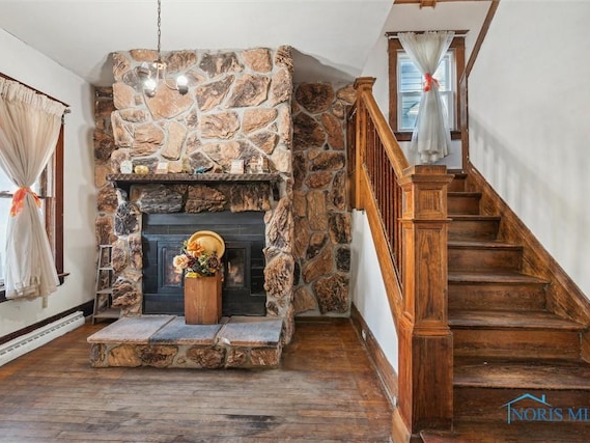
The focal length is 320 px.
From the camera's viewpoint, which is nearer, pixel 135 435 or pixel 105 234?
pixel 135 435

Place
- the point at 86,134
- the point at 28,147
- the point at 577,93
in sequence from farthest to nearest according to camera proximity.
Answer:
the point at 86,134
the point at 28,147
the point at 577,93

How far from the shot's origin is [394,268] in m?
2.01

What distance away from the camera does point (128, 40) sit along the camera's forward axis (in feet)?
9.50

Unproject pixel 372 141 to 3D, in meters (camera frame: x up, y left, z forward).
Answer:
(0.69, -0.67, 2.75)

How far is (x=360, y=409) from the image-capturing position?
6.50ft

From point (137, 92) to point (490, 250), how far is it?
348cm

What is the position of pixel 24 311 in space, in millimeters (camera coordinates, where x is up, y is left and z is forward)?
(-804, 2414, 2744)

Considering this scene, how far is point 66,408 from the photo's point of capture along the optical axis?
1.94 metres

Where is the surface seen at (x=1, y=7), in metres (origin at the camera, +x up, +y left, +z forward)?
(1.64, 2.25, 2.35)

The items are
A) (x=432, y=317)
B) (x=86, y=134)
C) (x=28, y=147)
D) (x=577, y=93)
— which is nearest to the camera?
(x=432, y=317)

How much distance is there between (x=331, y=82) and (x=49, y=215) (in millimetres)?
3393

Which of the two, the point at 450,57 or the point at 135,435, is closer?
the point at 135,435

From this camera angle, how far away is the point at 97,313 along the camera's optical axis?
11.3ft

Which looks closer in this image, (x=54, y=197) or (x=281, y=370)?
(x=281, y=370)

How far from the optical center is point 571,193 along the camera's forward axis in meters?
2.05

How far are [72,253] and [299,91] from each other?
315 centimetres

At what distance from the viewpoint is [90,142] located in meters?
3.68

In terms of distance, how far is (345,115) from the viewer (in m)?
3.78

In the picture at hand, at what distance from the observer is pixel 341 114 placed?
3787 mm

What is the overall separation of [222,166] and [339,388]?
216 centimetres

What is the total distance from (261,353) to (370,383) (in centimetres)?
83

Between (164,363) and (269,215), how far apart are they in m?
1.54
